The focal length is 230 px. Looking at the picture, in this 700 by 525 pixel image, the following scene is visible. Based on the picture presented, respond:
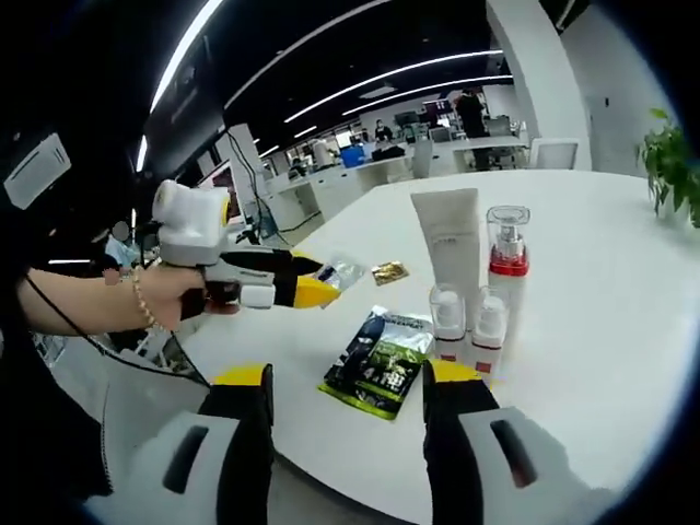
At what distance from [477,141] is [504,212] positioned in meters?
2.92

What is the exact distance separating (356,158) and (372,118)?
3.36 m

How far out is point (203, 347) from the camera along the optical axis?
1.420 feet

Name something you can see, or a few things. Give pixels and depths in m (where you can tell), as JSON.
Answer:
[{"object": "tall white squeeze tube", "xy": [447, 249], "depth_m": 0.196}, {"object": "beaded bracelet", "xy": [140, 301]}, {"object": "green sachet", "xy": [383, 361], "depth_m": 0.272}]

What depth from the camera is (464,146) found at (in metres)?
2.12

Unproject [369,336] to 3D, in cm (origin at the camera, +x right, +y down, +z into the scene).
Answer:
(3.1, 10.5, 32.1)

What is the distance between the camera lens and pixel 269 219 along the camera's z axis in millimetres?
3819

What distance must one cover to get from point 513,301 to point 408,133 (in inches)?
222.67

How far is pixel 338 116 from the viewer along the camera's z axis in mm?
5132

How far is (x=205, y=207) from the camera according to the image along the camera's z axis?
17.0cm

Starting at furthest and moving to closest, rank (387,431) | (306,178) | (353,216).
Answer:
(306,178) > (353,216) > (387,431)

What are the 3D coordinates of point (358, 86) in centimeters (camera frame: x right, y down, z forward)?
(24.6, -396.7, 409.8)

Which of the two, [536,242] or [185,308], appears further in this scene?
[536,242]

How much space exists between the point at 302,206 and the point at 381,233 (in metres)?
3.53

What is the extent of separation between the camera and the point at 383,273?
46.1 cm

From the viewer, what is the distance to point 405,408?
209mm

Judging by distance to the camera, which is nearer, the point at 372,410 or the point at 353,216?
the point at 372,410

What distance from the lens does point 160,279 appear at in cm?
16.4
